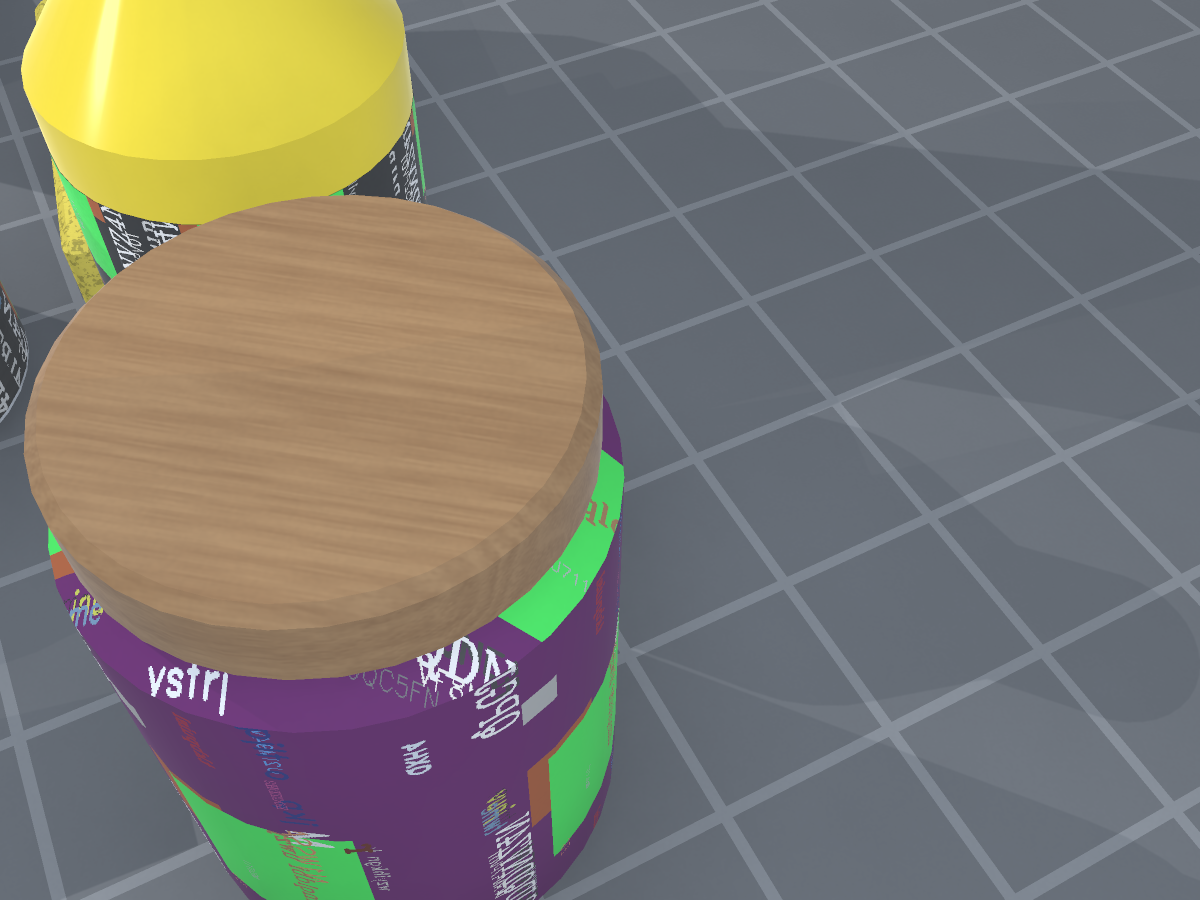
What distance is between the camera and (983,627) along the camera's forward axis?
0.26m

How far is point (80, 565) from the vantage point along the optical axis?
0.455ft

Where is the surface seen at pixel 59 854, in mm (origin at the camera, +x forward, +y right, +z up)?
(227, -97, -73)

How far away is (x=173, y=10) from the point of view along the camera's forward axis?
0.20 meters

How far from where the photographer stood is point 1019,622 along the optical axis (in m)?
0.26

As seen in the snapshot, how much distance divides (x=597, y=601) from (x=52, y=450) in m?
0.07

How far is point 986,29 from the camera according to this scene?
39.1 cm

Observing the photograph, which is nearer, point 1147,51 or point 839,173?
point 839,173

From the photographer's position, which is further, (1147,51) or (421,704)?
(1147,51)

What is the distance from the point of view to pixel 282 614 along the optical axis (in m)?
0.13

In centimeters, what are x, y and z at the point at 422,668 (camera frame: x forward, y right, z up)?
(14.7, -2.1, -2.5)

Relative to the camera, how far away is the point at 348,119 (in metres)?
0.21

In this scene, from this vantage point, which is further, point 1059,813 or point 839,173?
point 839,173

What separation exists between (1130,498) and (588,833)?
0.473 feet

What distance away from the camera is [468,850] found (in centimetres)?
18.4

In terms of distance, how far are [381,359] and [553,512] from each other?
30 millimetres

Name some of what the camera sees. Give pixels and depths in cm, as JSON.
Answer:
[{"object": "jar", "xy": [347, 543], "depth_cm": 13.8}]
